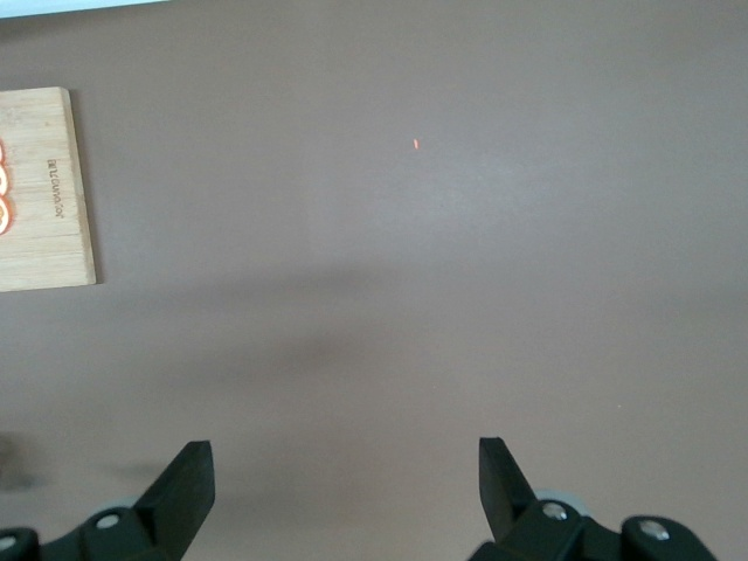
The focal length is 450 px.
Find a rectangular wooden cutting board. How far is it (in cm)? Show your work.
Pixel: (44, 239)
Endpoints: (34, 88), (48, 287)
Size in the image = √((48 - 34)² + (287 - 88)²) = 199 px
Physical size ≈ 23.7 cm
Distance = focal length · physical size / size in the image = 450 · 23.7 / 199 = 53.6 cm
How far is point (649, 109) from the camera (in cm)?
52.5
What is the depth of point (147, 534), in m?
0.106
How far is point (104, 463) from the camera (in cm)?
60.0
